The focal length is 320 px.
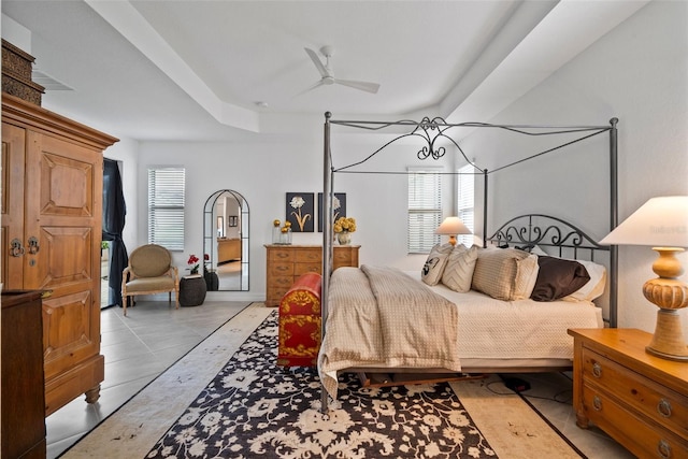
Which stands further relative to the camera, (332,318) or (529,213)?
(529,213)

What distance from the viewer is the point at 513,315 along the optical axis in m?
2.16

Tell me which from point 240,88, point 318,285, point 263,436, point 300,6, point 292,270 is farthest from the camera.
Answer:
point 292,270

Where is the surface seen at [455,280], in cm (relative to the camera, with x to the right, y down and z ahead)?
(93, 42, 269)

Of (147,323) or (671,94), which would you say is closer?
(671,94)

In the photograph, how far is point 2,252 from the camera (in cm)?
165

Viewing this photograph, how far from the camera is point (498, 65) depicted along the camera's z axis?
9.23 ft

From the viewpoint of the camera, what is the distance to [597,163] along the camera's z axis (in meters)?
2.45

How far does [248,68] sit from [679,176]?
3.65 metres

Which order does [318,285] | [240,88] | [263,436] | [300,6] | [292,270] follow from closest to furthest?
[263,436] → [300,6] → [318,285] → [240,88] → [292,270]

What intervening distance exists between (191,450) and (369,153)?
182 inches

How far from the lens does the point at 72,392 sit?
6.66ft

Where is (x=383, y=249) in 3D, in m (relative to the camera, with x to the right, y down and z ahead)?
(0.66, 0.34, 5.40)

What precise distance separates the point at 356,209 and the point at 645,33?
3.85m

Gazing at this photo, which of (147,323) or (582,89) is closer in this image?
(582,89)

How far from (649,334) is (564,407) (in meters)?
0.72

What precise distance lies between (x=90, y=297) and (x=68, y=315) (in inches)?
7.7

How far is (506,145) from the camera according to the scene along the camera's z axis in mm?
3684

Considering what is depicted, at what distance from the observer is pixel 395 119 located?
15.9 ft

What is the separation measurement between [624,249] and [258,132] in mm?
4437

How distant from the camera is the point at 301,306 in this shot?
2.68 metres

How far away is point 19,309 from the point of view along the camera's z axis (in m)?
1.31

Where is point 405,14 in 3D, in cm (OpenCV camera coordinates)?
(49, -170, 254)
